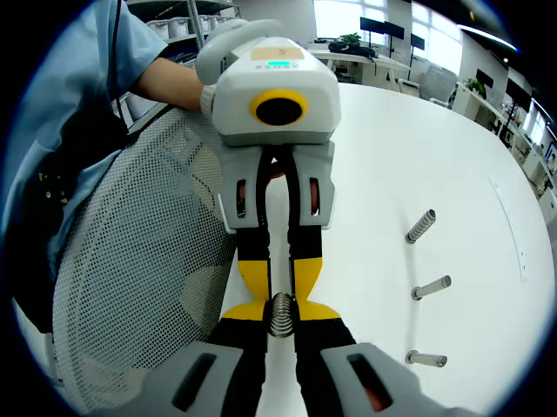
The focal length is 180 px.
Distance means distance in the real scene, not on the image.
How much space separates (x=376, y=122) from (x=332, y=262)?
357 mm

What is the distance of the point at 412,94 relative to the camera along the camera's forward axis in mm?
1331

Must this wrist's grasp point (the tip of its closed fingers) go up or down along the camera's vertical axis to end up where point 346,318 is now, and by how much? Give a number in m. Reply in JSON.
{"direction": "down", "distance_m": 0.046}

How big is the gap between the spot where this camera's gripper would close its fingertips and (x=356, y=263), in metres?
0.104

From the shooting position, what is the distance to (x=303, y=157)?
4.89 inches

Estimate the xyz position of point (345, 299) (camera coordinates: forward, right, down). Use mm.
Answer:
(171, 68, 90)

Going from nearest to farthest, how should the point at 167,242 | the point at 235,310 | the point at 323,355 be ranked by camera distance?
the point at 323,355
the point at 235,310
the point at 167,242

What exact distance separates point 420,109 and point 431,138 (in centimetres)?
21.6

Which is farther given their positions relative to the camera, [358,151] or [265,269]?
[358,151]

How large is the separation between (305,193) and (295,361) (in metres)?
0.163

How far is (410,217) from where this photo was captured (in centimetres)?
21.3

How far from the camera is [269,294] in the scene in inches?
4.77

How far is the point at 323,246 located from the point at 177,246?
0.611ft

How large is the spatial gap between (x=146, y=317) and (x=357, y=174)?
352mm

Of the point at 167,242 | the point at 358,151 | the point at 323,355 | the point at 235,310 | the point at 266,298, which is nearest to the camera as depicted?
the point at 323,355

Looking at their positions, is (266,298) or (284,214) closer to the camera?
(266,298)

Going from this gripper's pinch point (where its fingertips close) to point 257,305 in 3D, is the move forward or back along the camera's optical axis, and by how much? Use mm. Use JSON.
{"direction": "back", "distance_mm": 28}

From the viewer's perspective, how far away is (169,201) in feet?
0.676

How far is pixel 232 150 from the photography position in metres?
0.123

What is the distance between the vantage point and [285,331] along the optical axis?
0.297 feet

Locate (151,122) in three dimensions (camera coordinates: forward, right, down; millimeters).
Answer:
(166, -164, -116)

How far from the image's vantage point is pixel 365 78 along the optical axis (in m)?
1.823

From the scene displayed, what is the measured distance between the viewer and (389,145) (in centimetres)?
30.4

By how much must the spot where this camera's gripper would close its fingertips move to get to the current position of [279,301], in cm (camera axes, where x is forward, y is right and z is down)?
(-1.4, -0.6, -0.4)

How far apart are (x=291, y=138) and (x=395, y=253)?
7.17 inches

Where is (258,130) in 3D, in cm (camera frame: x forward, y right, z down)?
(10.0, -1.4, -5.0)

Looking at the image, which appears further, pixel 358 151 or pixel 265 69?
pixel 358 151
